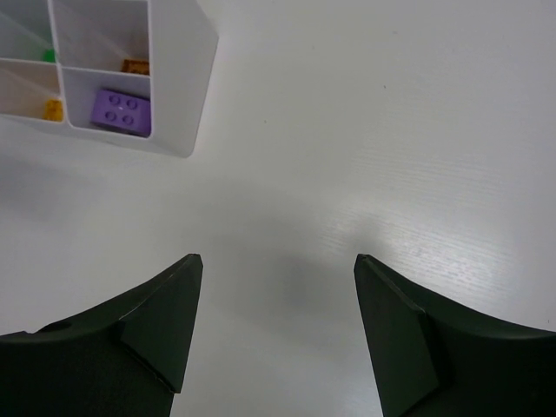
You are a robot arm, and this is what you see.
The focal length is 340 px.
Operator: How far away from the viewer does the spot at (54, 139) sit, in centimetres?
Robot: 40 centimetres
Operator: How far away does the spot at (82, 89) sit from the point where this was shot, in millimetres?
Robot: 326 millimetres
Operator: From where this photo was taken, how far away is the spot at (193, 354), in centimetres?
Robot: 34 centimetres
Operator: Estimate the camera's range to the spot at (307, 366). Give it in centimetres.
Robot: 32 centimetres
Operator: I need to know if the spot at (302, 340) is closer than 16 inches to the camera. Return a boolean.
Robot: true
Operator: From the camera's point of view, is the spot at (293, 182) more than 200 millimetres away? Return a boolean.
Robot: true
